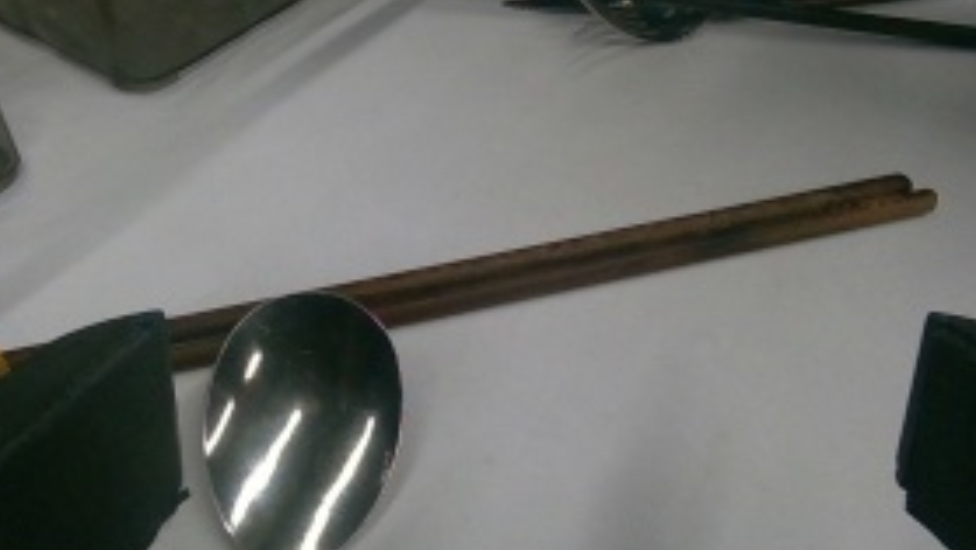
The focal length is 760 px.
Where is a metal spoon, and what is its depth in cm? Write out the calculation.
Location: (302, 429)
Endpoints: (215, 500), (376, 500)
Apparent size = 376 − 215 = 161 px
Physical size ≈ 2.8 cm
Distance = focal length × physical size / apparent size = 760 × 2.8 / 161 = 13.2 cm
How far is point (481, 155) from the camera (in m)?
0.215
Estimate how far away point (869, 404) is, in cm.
17.4
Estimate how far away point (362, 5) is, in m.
0.259
